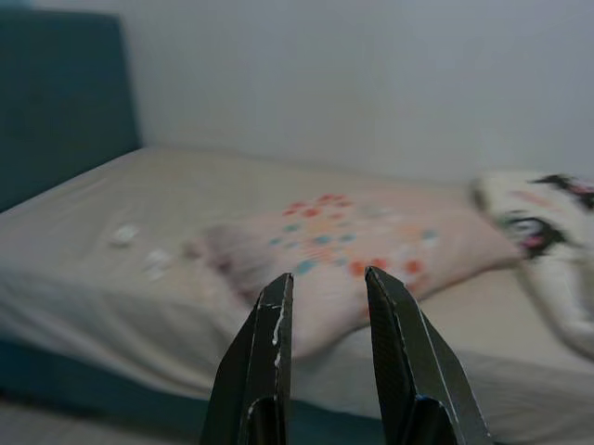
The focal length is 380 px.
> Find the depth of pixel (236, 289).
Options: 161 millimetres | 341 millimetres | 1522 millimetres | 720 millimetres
720 millimetres
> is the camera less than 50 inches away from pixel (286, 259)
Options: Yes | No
Yes
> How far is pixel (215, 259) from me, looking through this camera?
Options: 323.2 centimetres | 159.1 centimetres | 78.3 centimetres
78.3 centimetres
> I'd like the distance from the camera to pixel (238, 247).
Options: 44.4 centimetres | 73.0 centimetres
73.0 centimetres
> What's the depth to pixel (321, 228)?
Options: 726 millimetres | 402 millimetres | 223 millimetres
726 millimetres
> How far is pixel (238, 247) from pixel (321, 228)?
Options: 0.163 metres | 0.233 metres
0.163 metres
